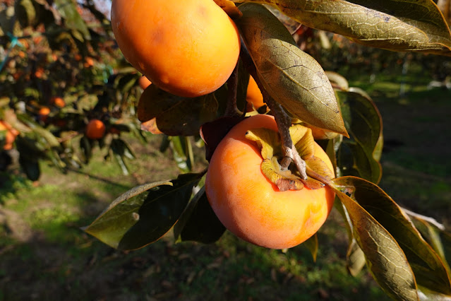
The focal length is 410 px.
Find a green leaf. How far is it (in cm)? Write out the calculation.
Position in the image: (288, 70)
Endpoints: (240, 6), (346, 135)
Size in pixels = √((346 - 240)² + (135 - 6)²) = 167 px
Real size ≈ 8.5 cm
Depth = focal length × real size / size in pixels = 410 × 8.5 / 167 = 20.9 cm
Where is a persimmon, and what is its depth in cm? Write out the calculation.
Position in the image: (260, 194)
Endpoints: (215, 149), (310, 237)
Size in pixels = √((310 - 215)² + (237 - 149)²) = 129 px
Real size ≈ 7.8 cm
Depth = focal length × real size / size in pixels = 410 × 7.8 / 129 = 24.8 cm
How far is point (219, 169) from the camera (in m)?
0.250
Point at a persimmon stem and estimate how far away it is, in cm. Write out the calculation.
Position in the image: (277, 116)
Endpoints: (242, 39), (304, 179)
Size in pixels = √((304 - 242)² + (179 - 39)²) = 153 px
Real size ≈ 9.1 cm
Depth = focal length × real size / size in pixels = 410 × 9.1 / 153 = 24.4 cm
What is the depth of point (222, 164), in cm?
24.9
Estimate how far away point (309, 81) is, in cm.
20.4
